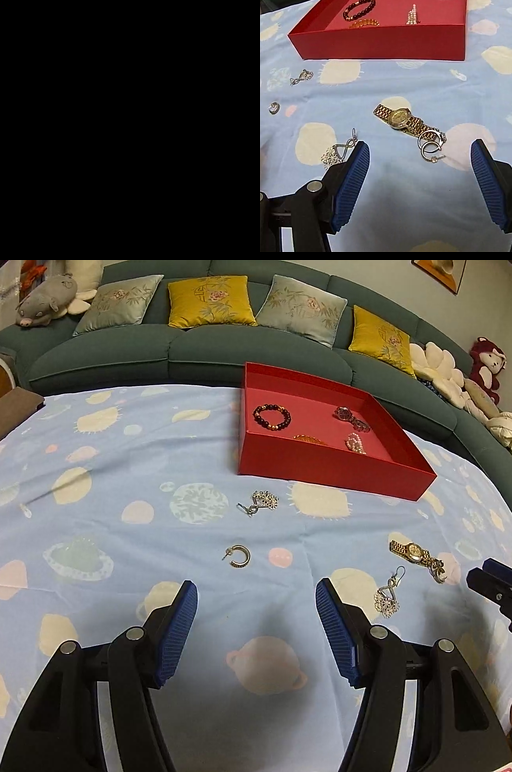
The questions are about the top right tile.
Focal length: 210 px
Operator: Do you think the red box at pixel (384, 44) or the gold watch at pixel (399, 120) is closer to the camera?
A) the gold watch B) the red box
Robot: A) the gold watch
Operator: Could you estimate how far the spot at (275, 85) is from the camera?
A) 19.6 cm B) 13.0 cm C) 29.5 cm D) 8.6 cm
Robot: C) 29.5 cm
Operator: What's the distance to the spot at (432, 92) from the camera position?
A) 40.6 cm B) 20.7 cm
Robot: B) 20.7 cm
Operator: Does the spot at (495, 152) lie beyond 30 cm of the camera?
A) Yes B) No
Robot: B) No
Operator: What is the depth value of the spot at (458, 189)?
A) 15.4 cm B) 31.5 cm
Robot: A) 15.4 cm
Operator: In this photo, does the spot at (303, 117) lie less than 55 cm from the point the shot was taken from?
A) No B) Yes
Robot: B) Yes
